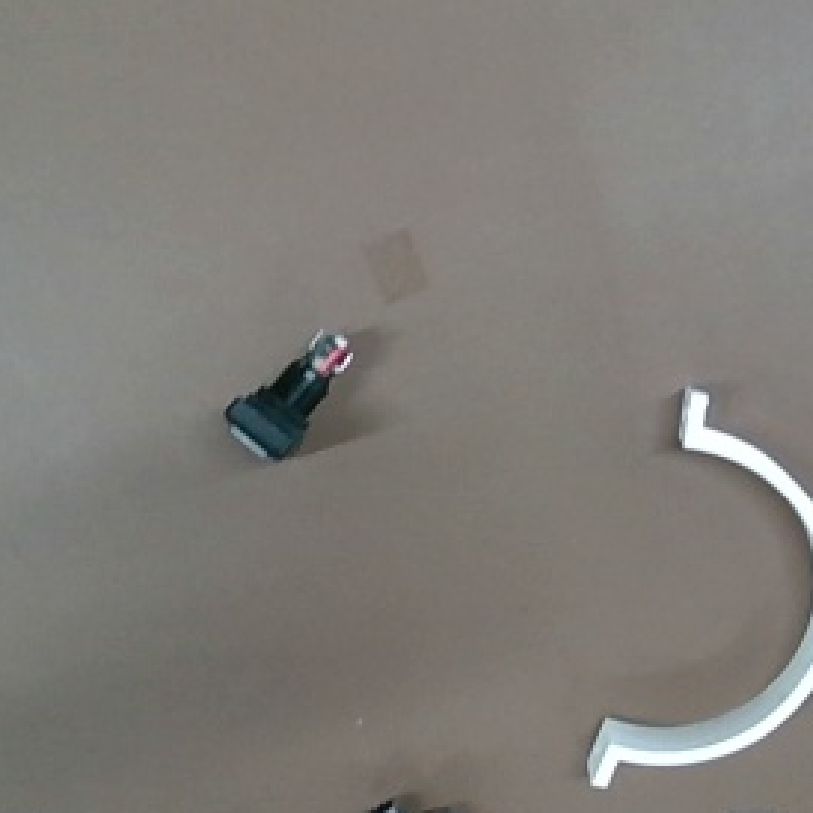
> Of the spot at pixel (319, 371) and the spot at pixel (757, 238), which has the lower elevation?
The spot at pixel (757, 238).
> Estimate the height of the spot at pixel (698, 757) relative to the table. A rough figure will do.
18 millimetres.
